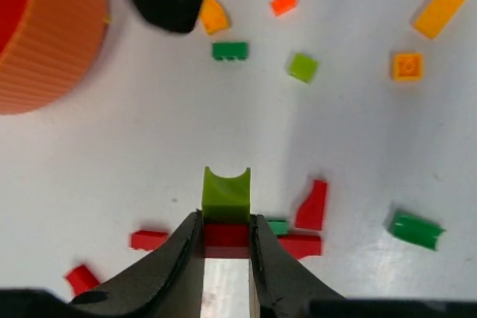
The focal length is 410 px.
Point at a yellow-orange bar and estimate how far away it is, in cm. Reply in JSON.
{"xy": [440, 7], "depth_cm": 25.0}
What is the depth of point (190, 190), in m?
0.289
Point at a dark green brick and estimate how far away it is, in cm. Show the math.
Location: (415, 228)
Opposite edges: (391, 220), (437, 239)
Size in pixels = √((437 − 391)² + (239 − 220)²) = 50 px
Real size ≈ 3.2 cm
Distance from the camera = focal length × real size ÷ size in pixels = 410 × 3.2 ÷ 50 = 26.2 cm
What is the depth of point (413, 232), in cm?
25.6
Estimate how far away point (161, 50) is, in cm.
28.6
